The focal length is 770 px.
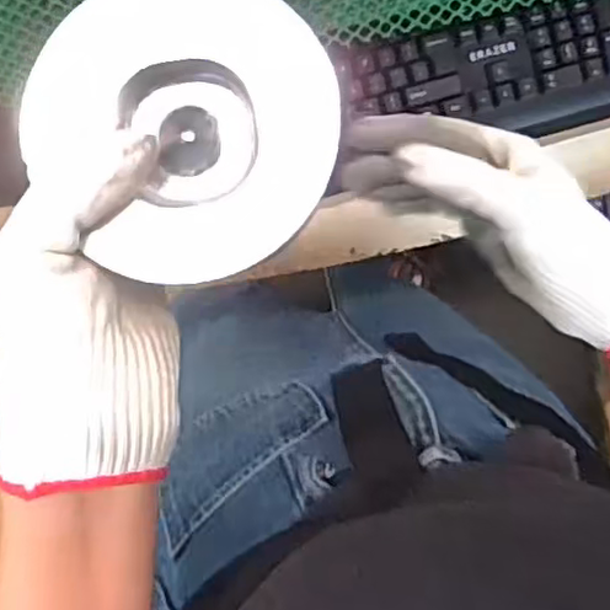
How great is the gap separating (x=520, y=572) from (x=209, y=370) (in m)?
0.461

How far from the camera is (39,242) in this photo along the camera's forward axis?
247 millimetres

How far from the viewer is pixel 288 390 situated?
0.569 m

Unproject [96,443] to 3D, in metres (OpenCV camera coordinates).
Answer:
(-0.070, 0.044, 0.267)

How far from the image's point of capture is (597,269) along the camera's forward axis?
15.35 inches

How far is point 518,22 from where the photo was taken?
63.5cm

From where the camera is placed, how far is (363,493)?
39.7 cm

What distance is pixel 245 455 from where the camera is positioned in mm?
502

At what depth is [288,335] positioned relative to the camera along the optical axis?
0.765 metres

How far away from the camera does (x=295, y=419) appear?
505 millimetres

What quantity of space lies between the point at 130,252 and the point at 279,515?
0.218m

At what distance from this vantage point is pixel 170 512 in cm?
51.2

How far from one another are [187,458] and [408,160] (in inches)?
10.94

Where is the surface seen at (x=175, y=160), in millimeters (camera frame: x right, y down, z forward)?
(-48, -53, 276)

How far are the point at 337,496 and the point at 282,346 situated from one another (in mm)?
321

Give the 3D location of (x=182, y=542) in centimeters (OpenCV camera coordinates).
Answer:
(-7.2, 12.9, 47.5)

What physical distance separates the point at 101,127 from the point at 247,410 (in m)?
0.348
